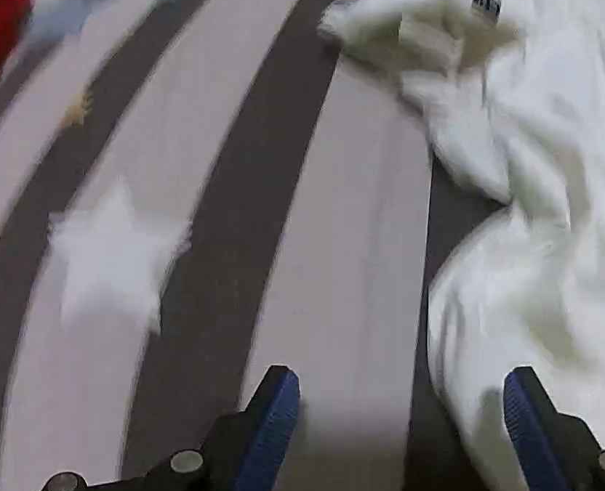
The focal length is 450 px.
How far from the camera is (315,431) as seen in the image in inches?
6.43

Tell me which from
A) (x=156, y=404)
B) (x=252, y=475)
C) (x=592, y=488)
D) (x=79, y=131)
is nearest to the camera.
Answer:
(x=592, y=488)

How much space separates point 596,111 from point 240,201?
0.689ft

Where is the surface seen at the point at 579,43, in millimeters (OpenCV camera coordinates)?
(186, -148, 249)

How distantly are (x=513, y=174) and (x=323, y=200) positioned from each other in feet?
0.307

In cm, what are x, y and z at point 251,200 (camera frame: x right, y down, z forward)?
(-2.5, -2.1, 21.4)

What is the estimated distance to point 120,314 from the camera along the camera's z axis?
0.187 meters

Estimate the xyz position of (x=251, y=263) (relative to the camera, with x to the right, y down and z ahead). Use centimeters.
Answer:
(-2.3, 0.8, 19.9)

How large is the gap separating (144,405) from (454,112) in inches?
7.96

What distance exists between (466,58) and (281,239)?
0.486 ft

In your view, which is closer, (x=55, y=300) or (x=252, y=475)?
(x=252, y=475)

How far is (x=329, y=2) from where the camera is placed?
0.960 feet

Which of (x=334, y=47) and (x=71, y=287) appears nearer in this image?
(x=71, y=287)

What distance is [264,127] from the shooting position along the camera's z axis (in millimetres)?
236

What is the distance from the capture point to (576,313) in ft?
0.509

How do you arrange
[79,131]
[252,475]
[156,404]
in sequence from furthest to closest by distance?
[79,131], [156,404], [252,475]

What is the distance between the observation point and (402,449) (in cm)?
15.8

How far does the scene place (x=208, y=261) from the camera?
199 mm

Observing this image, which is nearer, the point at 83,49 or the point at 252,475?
the point at 252,475

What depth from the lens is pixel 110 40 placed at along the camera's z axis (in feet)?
0.922

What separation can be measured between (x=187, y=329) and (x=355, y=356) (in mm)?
71

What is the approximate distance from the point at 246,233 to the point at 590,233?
0.516 feet

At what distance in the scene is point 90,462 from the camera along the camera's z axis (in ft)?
0.503
